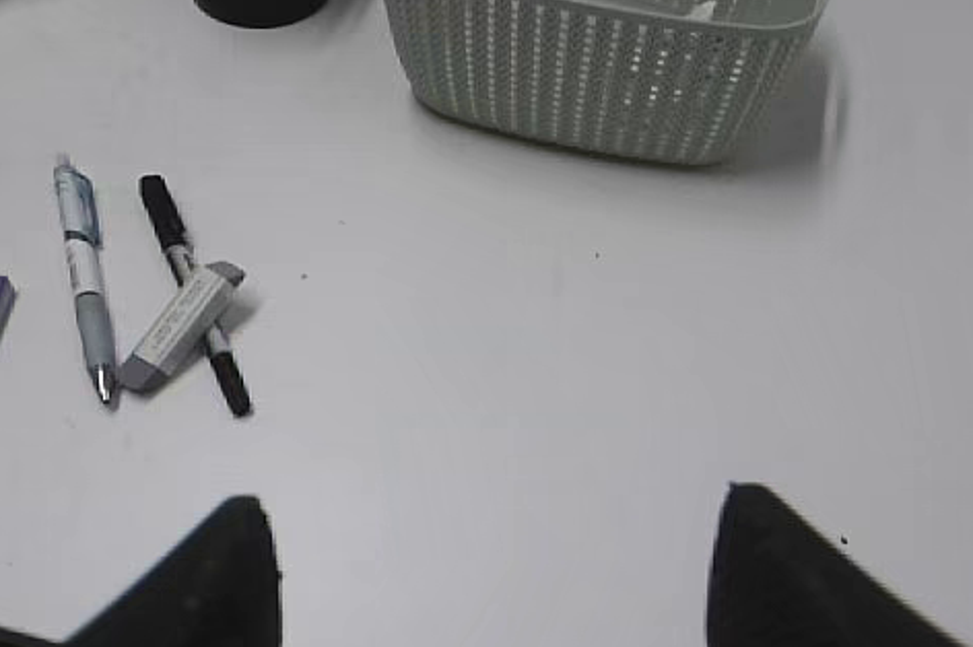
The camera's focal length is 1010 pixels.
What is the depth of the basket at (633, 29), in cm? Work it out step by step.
Actual size: about 18.5 cm
Edges: (392, 32), (811, 32)
Size in the image = 811 - 392 = 419 px
Distance from the camera = focal length * actual size / size in the image = 1010 * 18.5 / 419 = 44.6 cm
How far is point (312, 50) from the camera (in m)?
0.530
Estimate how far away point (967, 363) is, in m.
0.424
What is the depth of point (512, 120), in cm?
48.1
